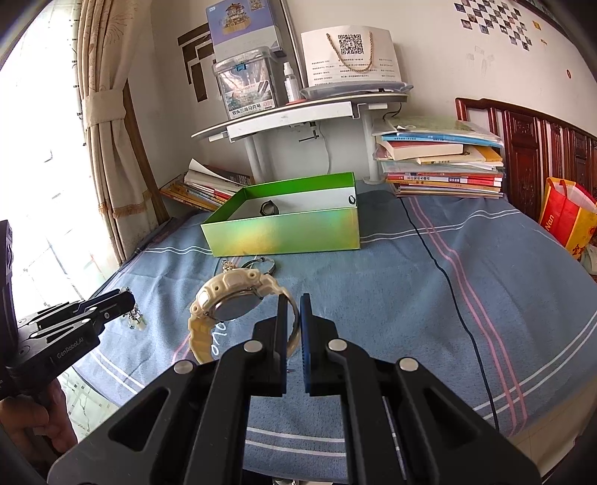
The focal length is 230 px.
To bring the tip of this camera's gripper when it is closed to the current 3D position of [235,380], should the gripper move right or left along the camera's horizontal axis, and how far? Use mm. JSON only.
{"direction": "left", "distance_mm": 19}

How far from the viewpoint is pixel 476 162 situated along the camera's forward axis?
36.4cm

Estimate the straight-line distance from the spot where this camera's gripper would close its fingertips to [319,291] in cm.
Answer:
17.5

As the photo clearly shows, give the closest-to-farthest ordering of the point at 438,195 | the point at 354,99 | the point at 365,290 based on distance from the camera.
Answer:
the point at 365,290, the point at 354,99, the point at 438,195

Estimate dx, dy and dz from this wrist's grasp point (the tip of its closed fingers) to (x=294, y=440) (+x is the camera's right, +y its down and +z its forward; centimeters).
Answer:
(-0.1, 12.9, 1.0)

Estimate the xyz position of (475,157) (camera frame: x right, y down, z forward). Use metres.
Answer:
(0.404, -0.191, 0.368)

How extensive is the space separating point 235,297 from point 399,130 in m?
0.451

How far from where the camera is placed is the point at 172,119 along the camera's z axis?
66.5cm

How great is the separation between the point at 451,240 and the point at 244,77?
1.896 feet

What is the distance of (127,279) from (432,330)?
0.585m

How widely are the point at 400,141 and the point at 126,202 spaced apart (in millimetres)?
686

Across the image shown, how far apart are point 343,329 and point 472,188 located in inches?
17.94

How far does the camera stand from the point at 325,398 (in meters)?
0.171

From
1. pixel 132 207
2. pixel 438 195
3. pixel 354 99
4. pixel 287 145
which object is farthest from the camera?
pixel 287 145

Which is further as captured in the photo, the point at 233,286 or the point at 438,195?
the point at 438,195

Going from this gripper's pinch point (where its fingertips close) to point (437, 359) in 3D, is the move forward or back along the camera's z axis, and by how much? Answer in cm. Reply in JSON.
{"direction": "forward", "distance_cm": 4.1}

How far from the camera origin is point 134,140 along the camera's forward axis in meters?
0.502

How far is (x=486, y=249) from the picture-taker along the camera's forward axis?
0.271 metres

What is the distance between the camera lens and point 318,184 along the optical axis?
1.722 ft

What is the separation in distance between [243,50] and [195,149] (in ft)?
1.295

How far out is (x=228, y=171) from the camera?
29.86 inches

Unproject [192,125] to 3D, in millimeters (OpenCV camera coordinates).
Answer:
(-363, -415, 678)

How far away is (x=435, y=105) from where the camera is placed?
20.62 inches

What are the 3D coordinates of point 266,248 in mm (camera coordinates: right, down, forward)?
(-49, 10, 393)

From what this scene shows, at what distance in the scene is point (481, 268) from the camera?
0.809 ft

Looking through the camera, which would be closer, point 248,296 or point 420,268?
point 248,296

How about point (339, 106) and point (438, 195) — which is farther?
point (438, 195)
